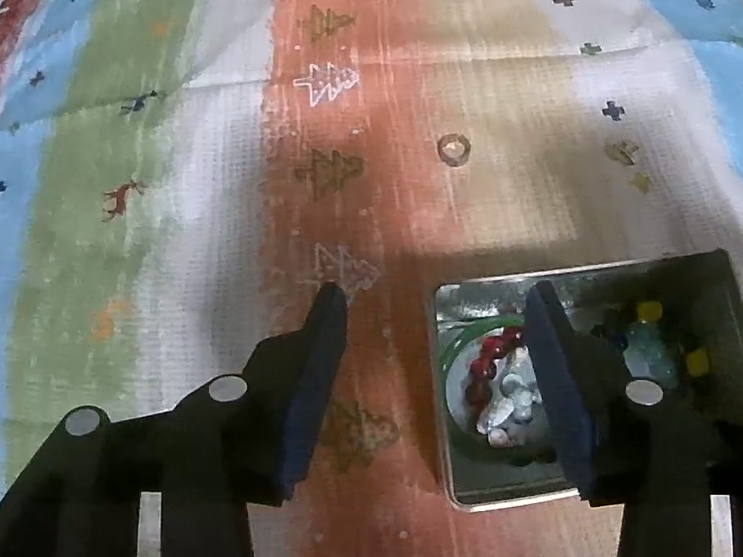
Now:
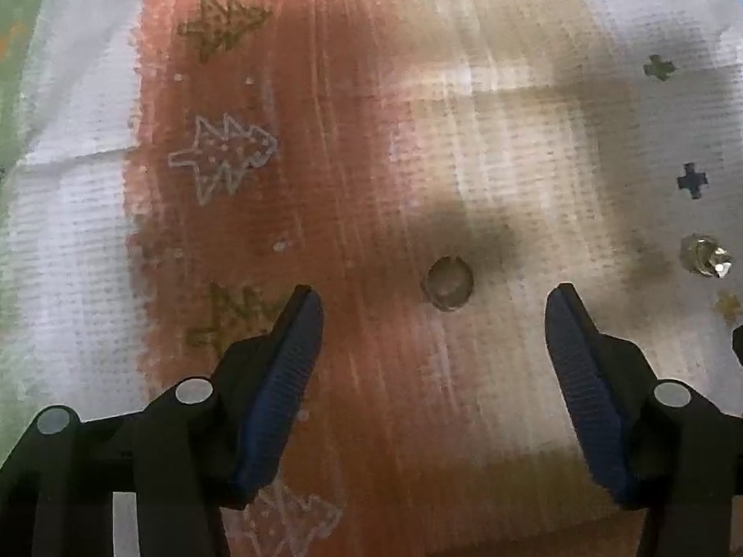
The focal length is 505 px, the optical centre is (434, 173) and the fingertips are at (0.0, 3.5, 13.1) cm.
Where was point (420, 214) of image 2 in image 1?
[439, 119]
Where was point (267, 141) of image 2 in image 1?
[353, 75]
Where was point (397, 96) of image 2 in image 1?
[428, 60]
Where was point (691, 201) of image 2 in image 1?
[613, 121]
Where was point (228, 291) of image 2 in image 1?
[323, 152]
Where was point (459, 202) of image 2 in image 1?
[462, 114]
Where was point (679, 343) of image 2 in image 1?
[605, 201]
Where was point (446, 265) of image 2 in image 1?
[454, 143]
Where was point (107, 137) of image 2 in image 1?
[251, 73]
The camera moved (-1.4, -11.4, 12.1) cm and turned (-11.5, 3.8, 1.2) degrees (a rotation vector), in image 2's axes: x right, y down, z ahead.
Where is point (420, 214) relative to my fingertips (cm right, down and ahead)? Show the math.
Match in image 1: (439, 119)
Lens distortion: small
Without the rotation = (439, 119) rotated by (11.5, -3.8, -1.2) degrees = (403, 13)
Disparity in y = 13 − 214 = -201 px
Pixels from centre = 13 − 173 = -160 px
Depth = (focal length × move down − pixels from centre × move ahead) ÷ disparity = (505 × (-11.4) − (-160) × 12.1) ÷ (-201) = (-5757 − (-1936)) ÷ (-201) = -3821 ÷ (-201) = 19.0 cm
Right of the camera = (x − centre x) × depth ÷ focal length = (420 − 434) × 19.0 ÷ 505 = -0.5 cm
Down from the camera = (y − centre y) × depth ÷ focal length = (214 − 173) × 19.0 ÷ 505 = 1.5 cm
Offset = (right, down, depth) − fingertips = (-0.5, 1.5, 19.0) − (0.0, 3.5, 13.1) = (-0.5, -2.0, 5.9) cm
Between the fingers? no
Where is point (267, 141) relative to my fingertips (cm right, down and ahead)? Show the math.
Match in image 1: (353, 75)
Lens distortion: small
Without the rotation = (353, 75) rotated by (11.5, -3.8, -1.2) degrees = (309, -36)
Disparity in y = -36 − 141 = -177 px
Pixels from centre = -36 − 173 = -209 px
Depth = (focal length × move down − pixels from centre × move ahead) ÷ disparity = (505 × (-11.4) − (-209) × 12.1) ÷ (-177) = (-5757 − (-2528.9)) ÷ (-177) = -3228.1 ÷ (-177) = 18.2 cm
Right of the camera ≈ -6.3 cm
Down from the camera ≈ -1.2 cm
Offset = (right, down, depth) − fingertips = (-6.3, -1.2, 18.2) − (0.0, 3.5, 13.1) = (-6.3, -4.7, 5.1) cm
Between the fingers? no
